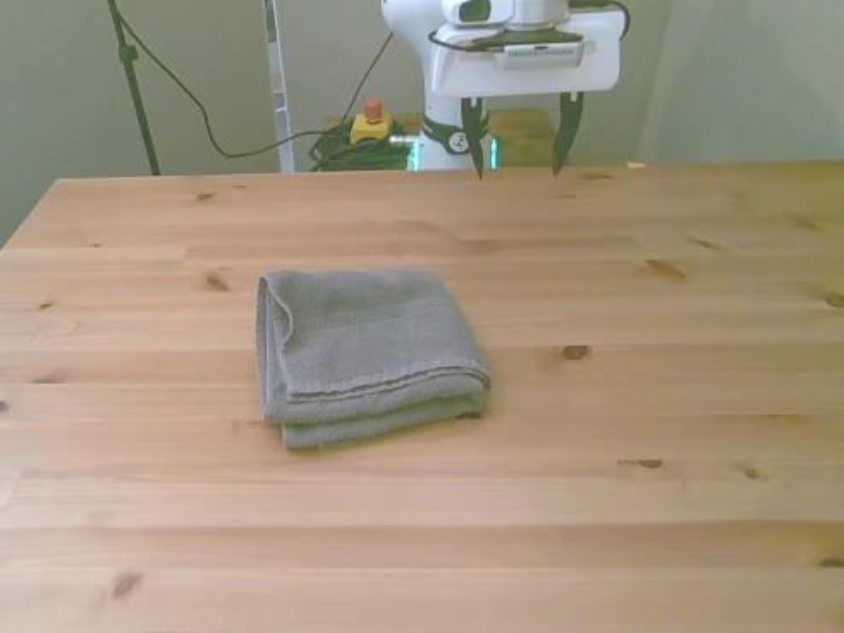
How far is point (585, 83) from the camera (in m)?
0.711
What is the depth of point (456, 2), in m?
0.679
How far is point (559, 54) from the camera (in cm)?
70.1
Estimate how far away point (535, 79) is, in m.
0.710
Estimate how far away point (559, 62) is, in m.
0.702
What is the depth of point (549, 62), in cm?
70.2
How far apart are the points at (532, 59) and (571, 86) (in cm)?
5.4
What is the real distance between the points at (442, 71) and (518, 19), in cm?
9.1
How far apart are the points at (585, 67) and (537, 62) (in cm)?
5.1
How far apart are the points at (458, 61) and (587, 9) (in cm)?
14.0
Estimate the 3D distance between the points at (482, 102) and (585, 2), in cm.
14.1
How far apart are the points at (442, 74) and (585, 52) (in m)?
0.148
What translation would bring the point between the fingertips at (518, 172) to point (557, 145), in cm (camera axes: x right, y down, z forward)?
3.7, -2.9, -2.7
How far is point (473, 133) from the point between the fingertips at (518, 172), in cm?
7.8
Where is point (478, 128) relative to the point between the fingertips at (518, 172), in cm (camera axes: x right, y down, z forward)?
-5.2, -4.7, -3.6
